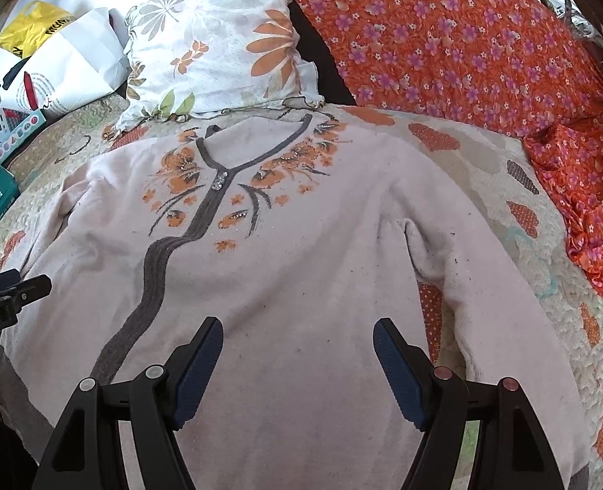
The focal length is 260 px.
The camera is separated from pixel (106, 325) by 14.6 cm.
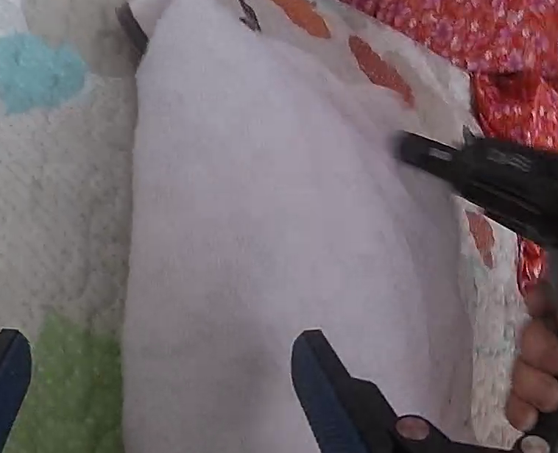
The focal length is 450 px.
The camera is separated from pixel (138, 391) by 14.1 cm.
